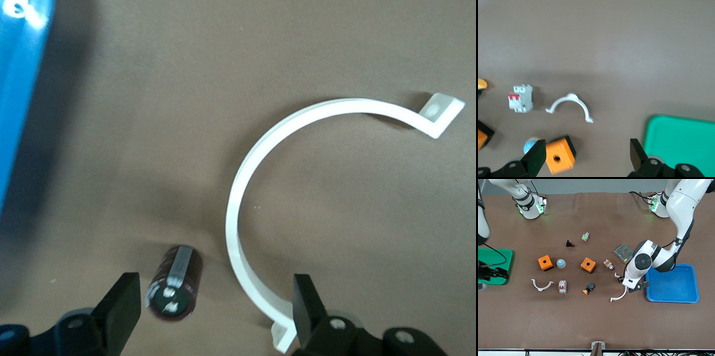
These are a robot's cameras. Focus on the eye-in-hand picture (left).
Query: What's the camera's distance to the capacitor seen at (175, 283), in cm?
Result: Approximately 19.4 centimeters
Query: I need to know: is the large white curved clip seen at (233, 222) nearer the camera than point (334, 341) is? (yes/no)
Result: No
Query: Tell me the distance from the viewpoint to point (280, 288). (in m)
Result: Approximately 0.243 meters
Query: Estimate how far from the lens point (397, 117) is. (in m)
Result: Approximately 0.197 meters
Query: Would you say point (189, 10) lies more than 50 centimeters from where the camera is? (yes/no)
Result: No
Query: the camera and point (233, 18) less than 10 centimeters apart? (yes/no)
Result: No
